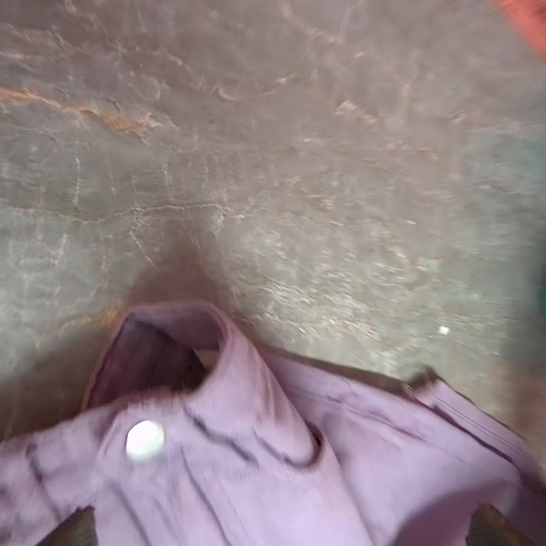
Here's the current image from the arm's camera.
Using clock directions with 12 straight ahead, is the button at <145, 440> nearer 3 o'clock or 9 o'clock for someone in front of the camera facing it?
3 o'clock

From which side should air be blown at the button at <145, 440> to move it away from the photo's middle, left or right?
right

